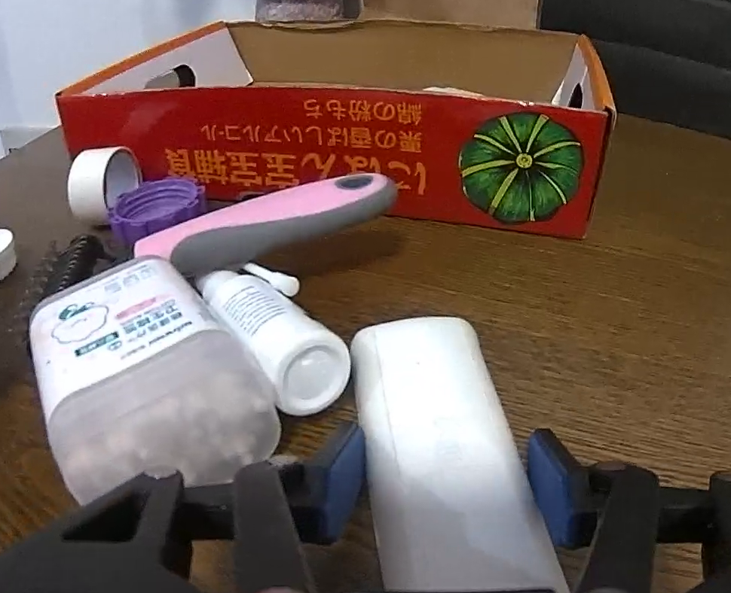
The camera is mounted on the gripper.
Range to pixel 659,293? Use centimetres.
The camera is 23.2 cm from pixel 659,293.

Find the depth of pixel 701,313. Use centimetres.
Looks like 22.0 cm.

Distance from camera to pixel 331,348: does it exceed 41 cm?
No

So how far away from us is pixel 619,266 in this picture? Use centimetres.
I'd estimate 25.1 cm.

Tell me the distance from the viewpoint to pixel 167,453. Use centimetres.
It's roughly 13.9 cm from the lens.

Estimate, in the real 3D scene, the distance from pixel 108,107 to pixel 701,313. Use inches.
My estimate is 13.3 in.

